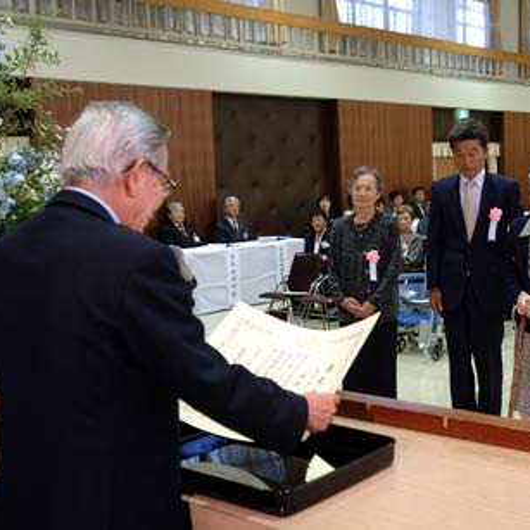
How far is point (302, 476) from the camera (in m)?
1.427
